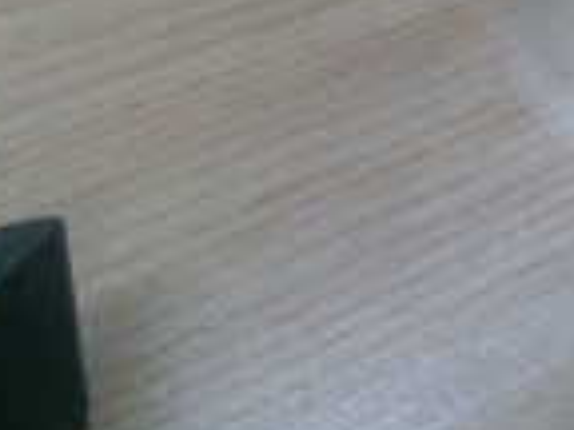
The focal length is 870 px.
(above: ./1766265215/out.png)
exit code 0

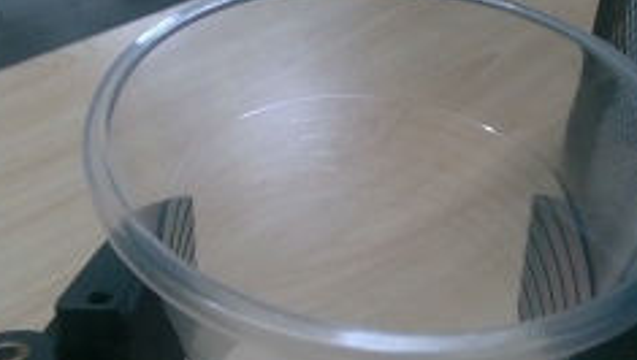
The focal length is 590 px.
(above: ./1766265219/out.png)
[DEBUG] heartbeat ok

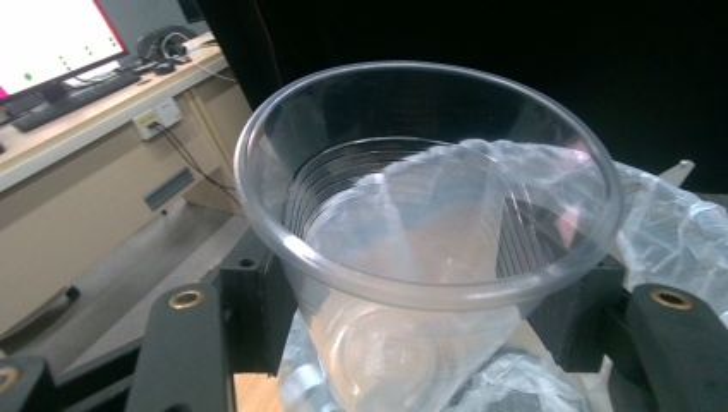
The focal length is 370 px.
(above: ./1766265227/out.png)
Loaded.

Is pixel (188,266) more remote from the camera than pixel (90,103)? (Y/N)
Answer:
Y
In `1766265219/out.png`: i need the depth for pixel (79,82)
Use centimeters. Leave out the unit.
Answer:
33.7
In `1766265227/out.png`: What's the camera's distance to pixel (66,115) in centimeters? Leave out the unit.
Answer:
130.2
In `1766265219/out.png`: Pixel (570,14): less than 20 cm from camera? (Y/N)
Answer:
N
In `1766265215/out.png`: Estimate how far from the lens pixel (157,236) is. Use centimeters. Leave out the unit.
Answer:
11.1
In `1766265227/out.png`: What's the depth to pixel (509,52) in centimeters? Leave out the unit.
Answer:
93.6
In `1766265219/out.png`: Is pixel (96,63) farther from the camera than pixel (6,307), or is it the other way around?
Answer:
pixel (96,63)
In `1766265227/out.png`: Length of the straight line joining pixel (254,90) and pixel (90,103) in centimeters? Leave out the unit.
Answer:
61.1
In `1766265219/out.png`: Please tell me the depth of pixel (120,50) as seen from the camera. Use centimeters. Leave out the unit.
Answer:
36.5
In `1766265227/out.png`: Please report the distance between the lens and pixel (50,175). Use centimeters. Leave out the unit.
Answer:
114.2
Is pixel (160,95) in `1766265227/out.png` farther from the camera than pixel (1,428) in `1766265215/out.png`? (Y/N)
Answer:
Y
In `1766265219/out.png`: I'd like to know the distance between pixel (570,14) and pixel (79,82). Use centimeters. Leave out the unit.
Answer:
31.0
